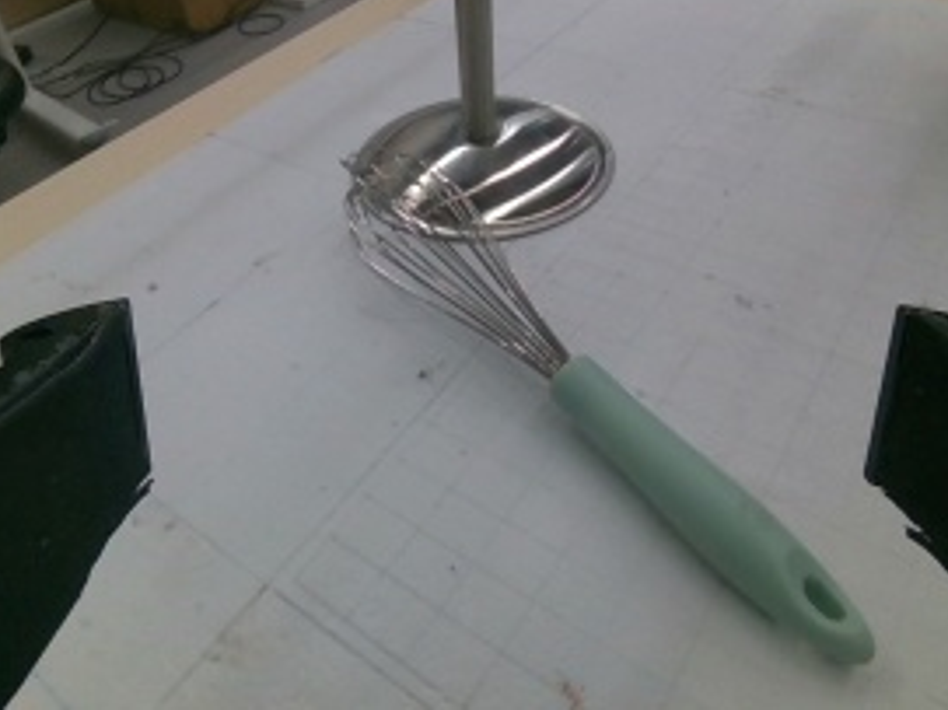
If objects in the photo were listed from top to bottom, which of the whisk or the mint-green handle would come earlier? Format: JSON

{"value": "the whisk"}

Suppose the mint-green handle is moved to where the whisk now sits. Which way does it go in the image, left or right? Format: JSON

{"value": "left"}

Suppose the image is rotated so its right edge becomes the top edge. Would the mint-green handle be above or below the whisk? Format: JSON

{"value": "above"}

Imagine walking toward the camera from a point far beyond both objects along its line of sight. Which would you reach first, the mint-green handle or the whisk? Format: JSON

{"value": "the whisk"}

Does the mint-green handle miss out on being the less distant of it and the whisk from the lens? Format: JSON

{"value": "no"}

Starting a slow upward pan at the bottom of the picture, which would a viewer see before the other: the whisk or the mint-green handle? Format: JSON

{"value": "the mint-green handle"}

